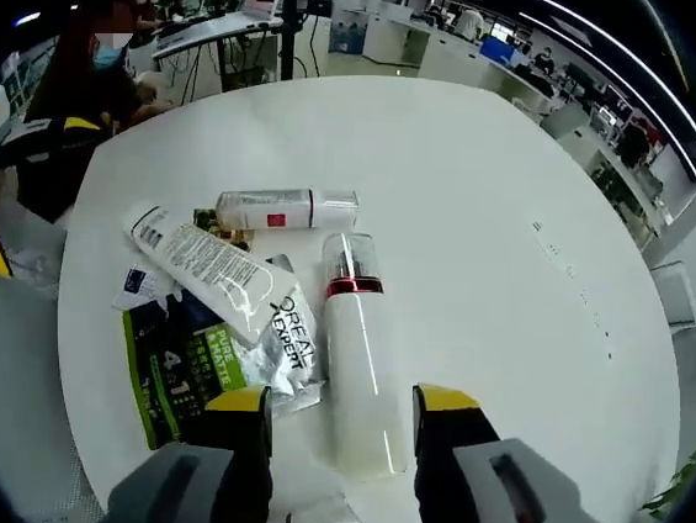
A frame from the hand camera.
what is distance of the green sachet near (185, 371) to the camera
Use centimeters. 14.7 centimetres.
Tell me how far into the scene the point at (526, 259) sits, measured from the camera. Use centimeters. 26.1 centimetres.
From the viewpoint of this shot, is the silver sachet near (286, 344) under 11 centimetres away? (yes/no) No.
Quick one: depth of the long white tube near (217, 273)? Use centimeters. 17.4 centimetres.
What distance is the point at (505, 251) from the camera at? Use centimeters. 26.1 centimetres.
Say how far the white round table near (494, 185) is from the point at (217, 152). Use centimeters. 38.2 centimetres.
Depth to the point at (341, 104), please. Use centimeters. 38.4 centimetres.
